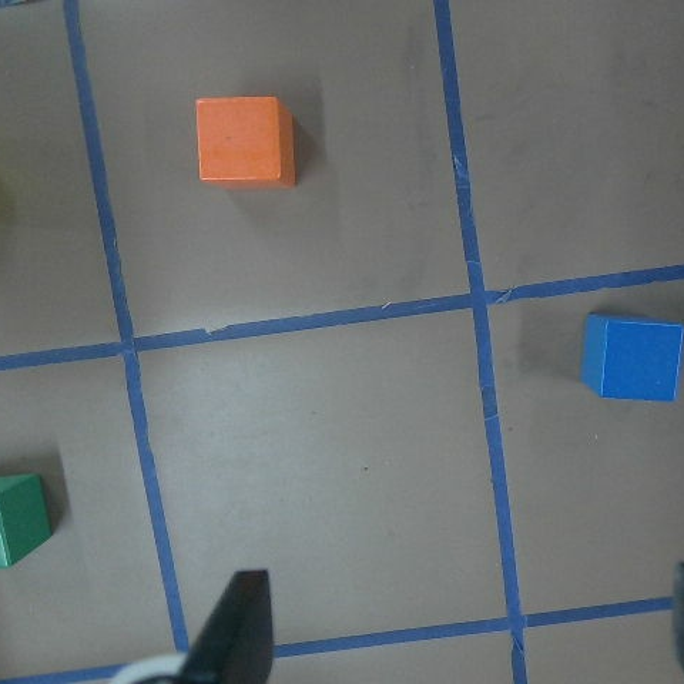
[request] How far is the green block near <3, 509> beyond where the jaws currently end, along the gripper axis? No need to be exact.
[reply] 26 centimetres
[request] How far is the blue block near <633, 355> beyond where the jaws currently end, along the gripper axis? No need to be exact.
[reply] 25 centimetres
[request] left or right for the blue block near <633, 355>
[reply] Right
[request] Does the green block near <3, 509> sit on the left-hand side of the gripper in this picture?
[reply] Yes
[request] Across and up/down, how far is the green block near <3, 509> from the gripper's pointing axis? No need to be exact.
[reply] Left by 28 centimetres, down by 8 centimetres
